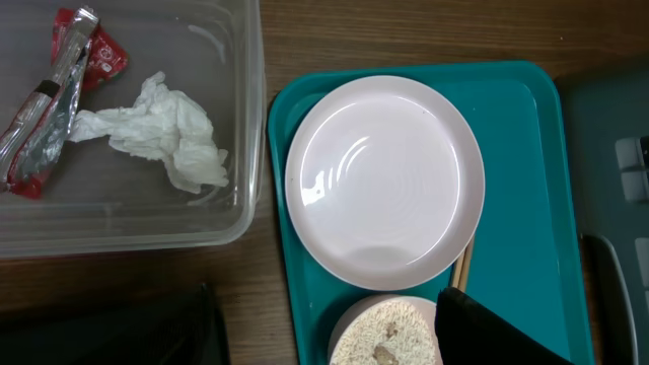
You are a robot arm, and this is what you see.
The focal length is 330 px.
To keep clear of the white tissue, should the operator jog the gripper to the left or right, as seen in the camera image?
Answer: right
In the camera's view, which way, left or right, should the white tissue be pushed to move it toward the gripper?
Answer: right
